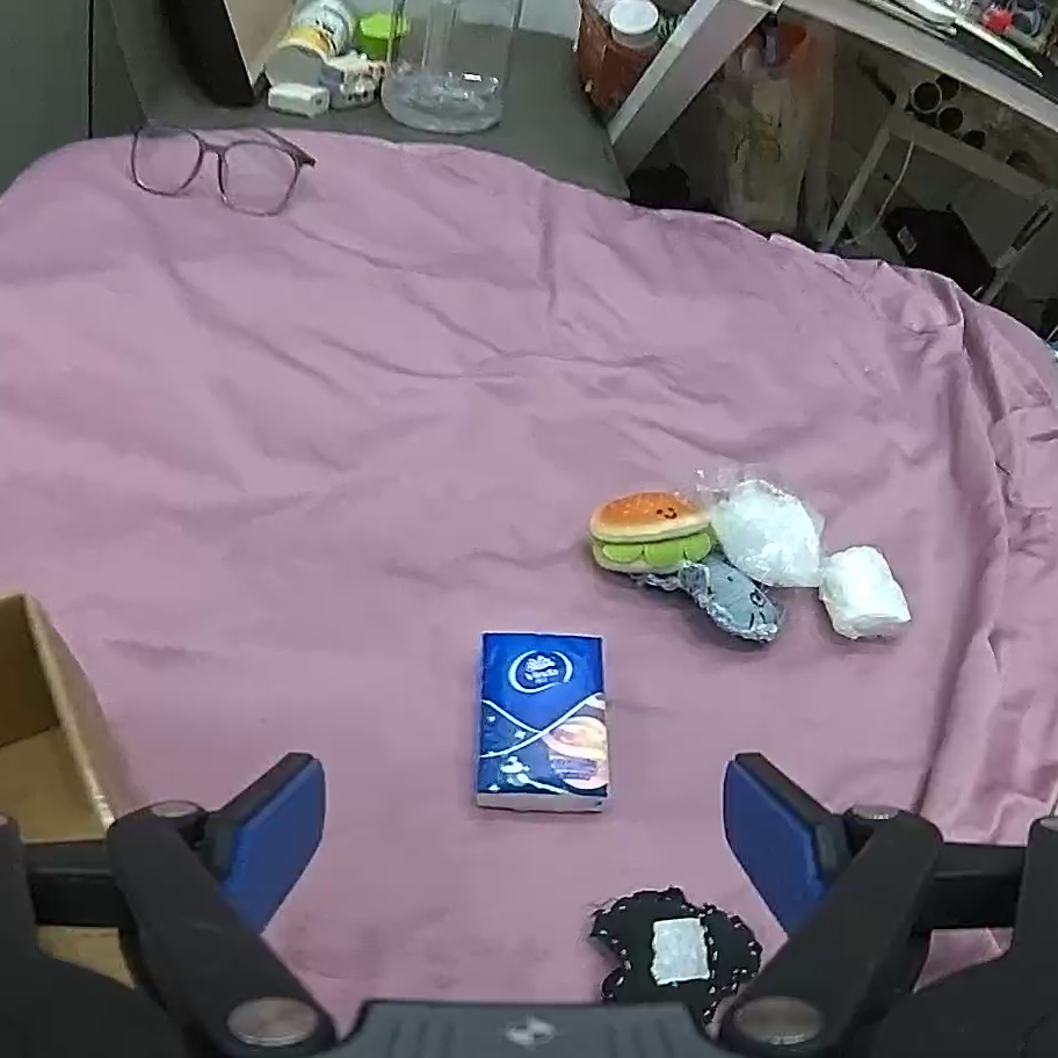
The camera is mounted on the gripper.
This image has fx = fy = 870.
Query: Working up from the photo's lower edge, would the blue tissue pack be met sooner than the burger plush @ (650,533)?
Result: yes
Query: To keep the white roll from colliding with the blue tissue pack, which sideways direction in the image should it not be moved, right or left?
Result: left
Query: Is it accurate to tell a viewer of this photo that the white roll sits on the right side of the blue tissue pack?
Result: yes
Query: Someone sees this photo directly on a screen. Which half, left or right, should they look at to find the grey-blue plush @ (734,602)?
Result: right
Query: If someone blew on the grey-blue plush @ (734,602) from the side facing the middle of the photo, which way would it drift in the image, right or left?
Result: right
